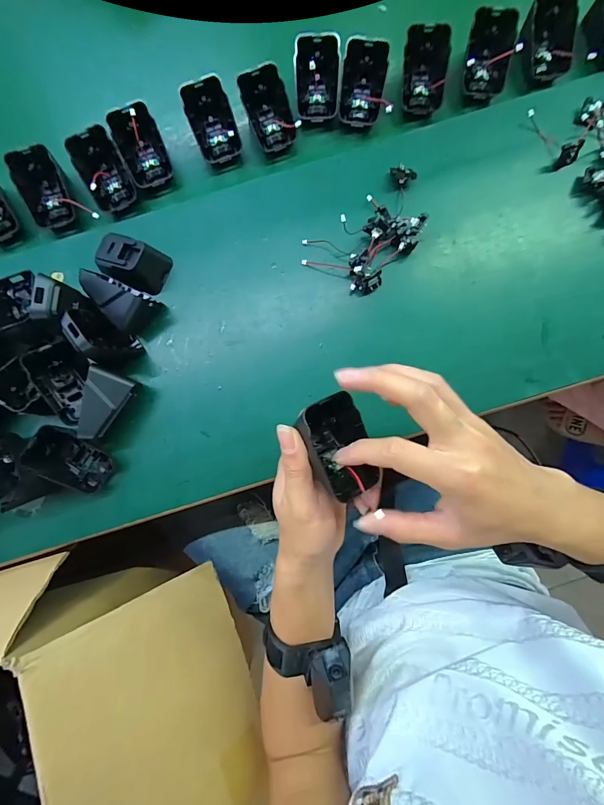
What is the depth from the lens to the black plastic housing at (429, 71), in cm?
36.6
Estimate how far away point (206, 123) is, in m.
0.358
